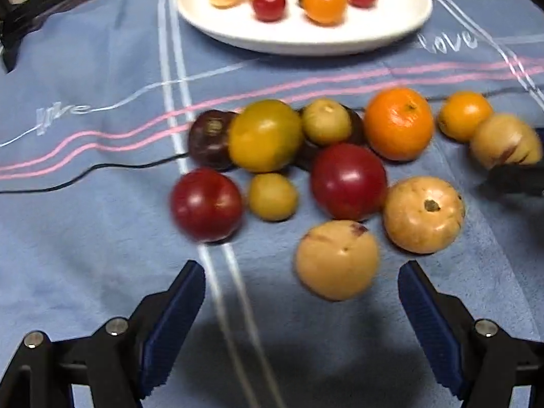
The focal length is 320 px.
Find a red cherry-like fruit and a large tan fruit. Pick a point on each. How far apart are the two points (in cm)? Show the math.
Red cherry-like fruit: pixel (204, 201), depth ≈ 14.8 cm
Large tan fruit: pixel (339, 254), depth ≈ 14.1 cm
Difference in the image plane ≈ 6.8 cm
Depth difference = 14.8 − 14.1 = 0.7 cm
Total distance = √(difference in the image plane² + depth difference²) = √(6.8² + 0.7²) = 6.8 cm
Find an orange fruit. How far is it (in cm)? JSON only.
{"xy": [398, 123], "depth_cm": 17.4}
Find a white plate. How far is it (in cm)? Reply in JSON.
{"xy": [401, 9], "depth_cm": 27.5}
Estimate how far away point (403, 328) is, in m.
0.146
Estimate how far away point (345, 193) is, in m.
0.152
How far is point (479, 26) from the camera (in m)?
0.281
